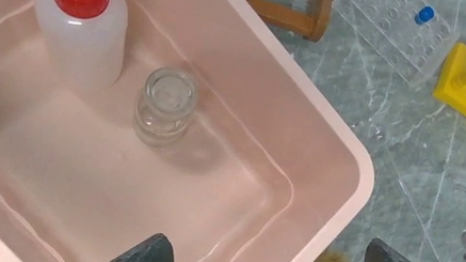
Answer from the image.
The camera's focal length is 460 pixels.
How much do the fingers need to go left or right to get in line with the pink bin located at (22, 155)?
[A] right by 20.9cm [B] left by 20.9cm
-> B
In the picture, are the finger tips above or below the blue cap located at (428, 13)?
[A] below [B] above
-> A
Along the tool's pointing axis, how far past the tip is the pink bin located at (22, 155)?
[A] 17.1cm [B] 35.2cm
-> A
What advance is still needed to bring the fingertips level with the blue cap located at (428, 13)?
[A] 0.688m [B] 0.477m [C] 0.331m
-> C
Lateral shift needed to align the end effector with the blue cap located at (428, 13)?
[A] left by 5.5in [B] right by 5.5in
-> B
